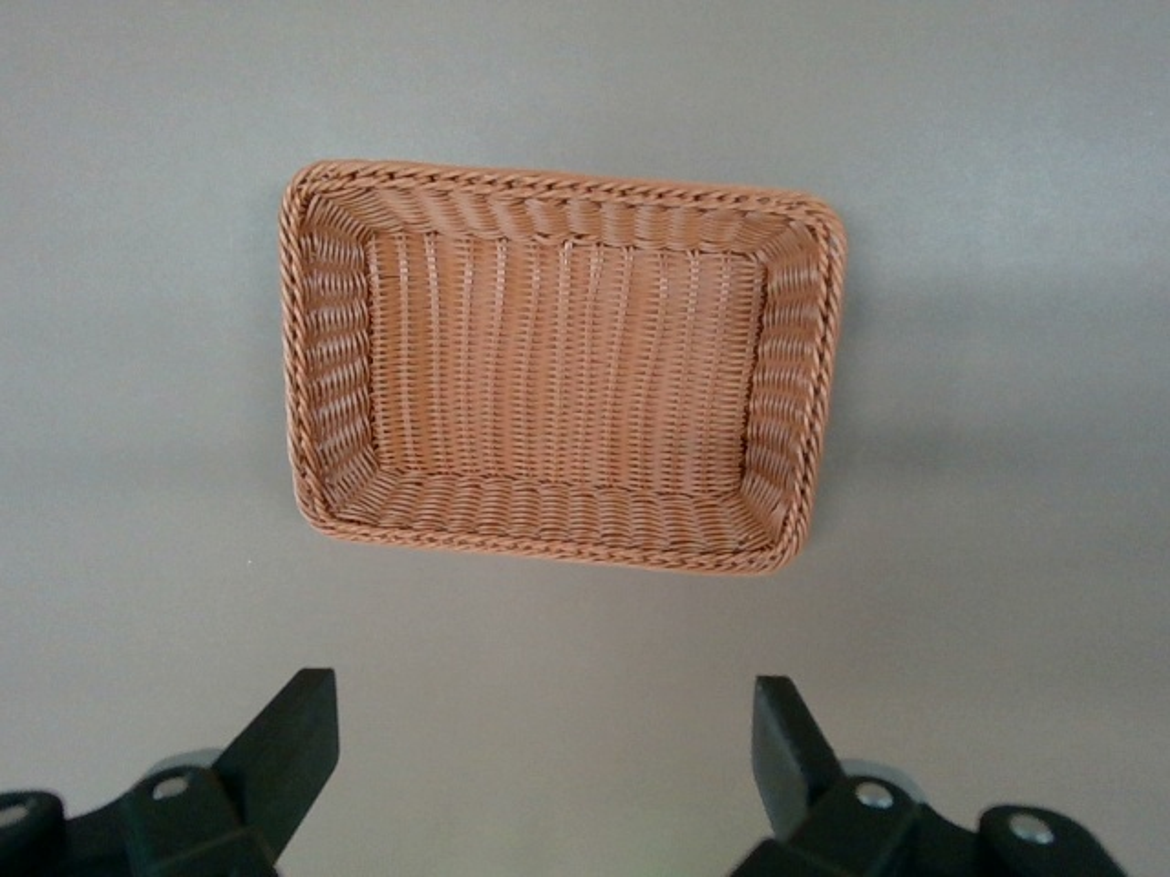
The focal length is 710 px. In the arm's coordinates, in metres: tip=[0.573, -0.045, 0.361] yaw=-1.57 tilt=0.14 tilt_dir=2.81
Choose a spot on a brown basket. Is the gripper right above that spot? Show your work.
Brown basket: at (542, 364)
Where the gripper would land: (598, 422)
Error right in the image ≈ -0.040 m
Error up in the image ≈ 0.043 m
Image right, in the arm's axes = (cos(yaw), sin(yaw)) = (cos(-1.57), sin(-1.57)) = (0.001, -1.000)
Image up, in the arm's axes = (-sin(yaw), cos(yaw)) = (1.000, 0.001)
Move = error right · image right + error up · image up = -0.040 · (0.001, -1.000) + 0.043 · (1.000, 0.001) = (0.043, 0.040) m
Goal = tip + move = (0.573, -0.045) + (0.043, 0.040) = (0.616, -0.005) m
Length of the move = √(0.043² + 0.040²) = 0.059 m
Lined up (within 0.02 m)? 0.059 ≥ 0.02, so no
